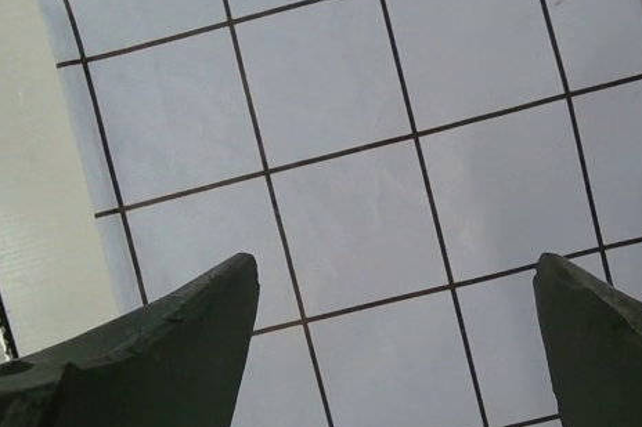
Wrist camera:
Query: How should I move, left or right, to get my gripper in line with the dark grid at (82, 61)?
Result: Left
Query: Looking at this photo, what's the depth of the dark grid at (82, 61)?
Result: Around 291 millimetres
